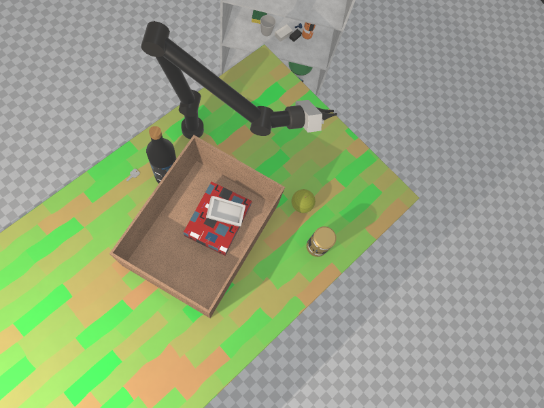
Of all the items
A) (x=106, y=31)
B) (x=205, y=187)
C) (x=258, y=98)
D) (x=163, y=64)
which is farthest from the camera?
(x=106, y=31)

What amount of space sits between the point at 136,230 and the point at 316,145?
25.35 inches

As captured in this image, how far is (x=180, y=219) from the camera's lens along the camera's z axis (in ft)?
4.623

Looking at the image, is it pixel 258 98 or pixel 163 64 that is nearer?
pixel 163 64

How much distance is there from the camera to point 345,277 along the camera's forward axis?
226.9 cm

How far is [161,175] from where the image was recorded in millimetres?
1353

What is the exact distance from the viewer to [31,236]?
1.347m

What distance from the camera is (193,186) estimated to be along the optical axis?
144.6 centimetres

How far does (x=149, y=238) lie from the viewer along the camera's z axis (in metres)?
1.381

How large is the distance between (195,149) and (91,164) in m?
1.128

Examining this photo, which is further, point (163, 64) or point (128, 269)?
point (128, 269)

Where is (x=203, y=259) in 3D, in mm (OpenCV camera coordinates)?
(-203, 165, 1379)

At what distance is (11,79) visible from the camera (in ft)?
7.855

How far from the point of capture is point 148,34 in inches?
41.88

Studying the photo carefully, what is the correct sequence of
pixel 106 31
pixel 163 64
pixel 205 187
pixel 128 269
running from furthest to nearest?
pixel 106 31 → pixel 205 187 → pixel 128 269 → pixel 163 64

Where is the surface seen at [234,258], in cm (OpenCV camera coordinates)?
(-11.1, 16.2, 139.1)

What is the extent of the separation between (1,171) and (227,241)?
1.497 meters

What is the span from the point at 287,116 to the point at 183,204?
44.0 centimetres

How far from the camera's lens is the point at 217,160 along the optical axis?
1379 mm

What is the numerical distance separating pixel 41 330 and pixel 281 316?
668mm

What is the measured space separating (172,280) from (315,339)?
1035 millimetres

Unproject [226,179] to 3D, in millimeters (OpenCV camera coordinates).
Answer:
(-143, -78, 1466)
